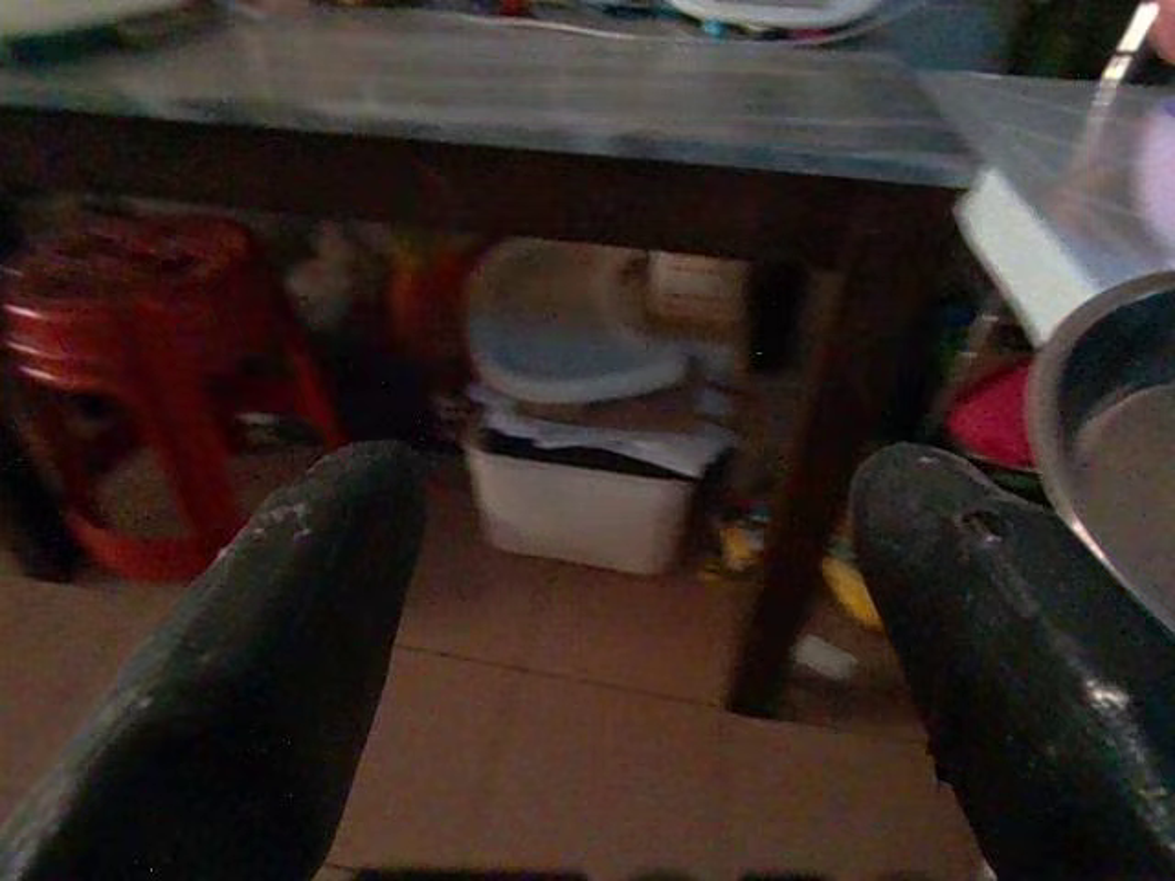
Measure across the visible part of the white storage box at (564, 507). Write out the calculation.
Actual size ≈ 28.5 cm
Edges: (474, 488), (682, 532)
Size in the image = √((682 − 474)² + (532 − 488)²) = 213 px
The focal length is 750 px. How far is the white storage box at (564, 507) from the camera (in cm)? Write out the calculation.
Depth = focal length × actual size / size in the image = 750 × 28.5 / 213 = 100.4 cm
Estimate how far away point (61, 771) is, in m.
0.054
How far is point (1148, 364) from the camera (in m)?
0.246
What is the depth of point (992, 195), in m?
0.443
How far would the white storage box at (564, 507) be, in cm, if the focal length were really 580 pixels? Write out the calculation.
Depth = focal length × actual size / size in the image = 580 × 28.5 / 213 = 77.6 cm
